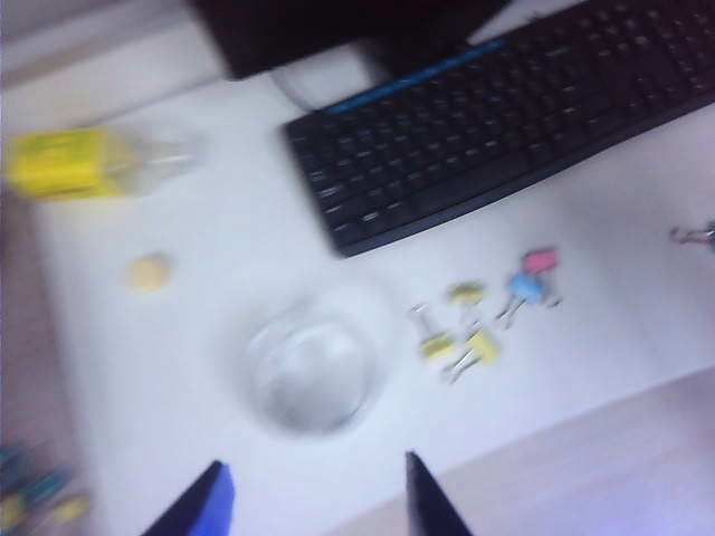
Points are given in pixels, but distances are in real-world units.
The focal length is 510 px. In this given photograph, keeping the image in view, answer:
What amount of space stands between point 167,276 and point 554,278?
1.155 feet

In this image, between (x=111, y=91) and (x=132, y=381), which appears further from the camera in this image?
(x=111, y=91)

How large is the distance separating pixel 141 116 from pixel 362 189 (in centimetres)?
26.2

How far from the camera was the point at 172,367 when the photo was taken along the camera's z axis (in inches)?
17.60

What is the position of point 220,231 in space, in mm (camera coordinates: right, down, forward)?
(-140, -36, 486)

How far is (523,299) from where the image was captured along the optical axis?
0.438 metres

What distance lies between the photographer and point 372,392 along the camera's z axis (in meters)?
0.425

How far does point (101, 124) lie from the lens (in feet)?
1.762

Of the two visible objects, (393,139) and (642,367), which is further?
(393,139)

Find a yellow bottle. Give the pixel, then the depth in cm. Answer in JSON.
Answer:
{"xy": [67, 179], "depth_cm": 46.8}

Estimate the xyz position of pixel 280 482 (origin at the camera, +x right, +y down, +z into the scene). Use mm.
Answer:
(-69, 172, 409)

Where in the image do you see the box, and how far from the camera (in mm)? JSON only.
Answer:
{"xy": [312, 373], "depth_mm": 435}

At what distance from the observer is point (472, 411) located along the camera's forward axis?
0.414 meters

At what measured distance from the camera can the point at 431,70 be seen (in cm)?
48.5

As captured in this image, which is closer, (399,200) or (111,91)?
(399,200)

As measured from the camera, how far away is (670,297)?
43.0 cm

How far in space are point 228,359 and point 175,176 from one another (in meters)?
0.196

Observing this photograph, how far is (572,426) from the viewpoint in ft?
1.501

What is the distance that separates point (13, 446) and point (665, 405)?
613 mm
